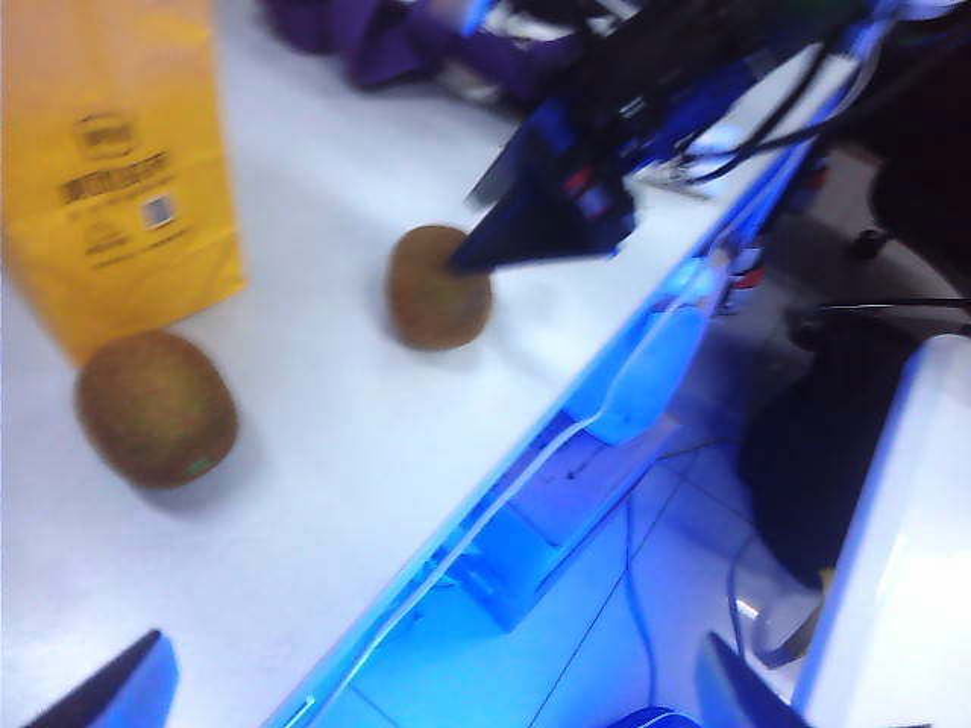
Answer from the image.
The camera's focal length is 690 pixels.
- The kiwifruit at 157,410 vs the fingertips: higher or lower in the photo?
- In the photo, the kiwifruit at 157,410 appears higher than the fingertips.
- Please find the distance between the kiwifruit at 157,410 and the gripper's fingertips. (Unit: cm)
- 23.1 cm.
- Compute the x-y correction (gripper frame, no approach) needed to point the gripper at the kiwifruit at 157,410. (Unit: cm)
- The gripper should go 13.3 cm to the left and 7.5 cm down.
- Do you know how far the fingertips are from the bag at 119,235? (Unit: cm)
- The gap is 28.2 cm.
